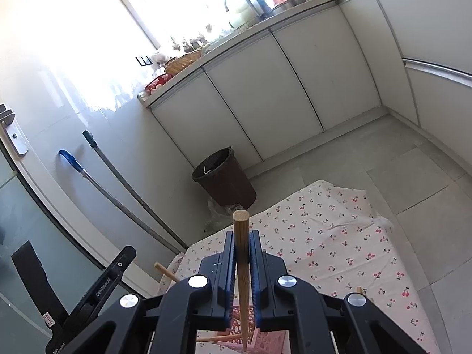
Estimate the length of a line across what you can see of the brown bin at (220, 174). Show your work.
Real span ≈ 21.0 cm
Edge pixels: (208, 192), (244, 173)
Span in pixels = √((244 − 208)² + (192 − 173)²) = 41 px
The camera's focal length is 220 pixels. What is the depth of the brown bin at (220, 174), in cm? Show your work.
Depth = focal length × real span ÷ span in pixels = 220 × 21.0 ÷ 41 = 112.7 cm
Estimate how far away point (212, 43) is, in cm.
141.7
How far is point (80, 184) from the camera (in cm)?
61.5
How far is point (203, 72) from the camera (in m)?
1.043
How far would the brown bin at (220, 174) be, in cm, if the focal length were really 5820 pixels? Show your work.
Depth = focal length × real span ÷ span in pixels = 5820 × 21.0 ÷ 41 = 2981.0 cm
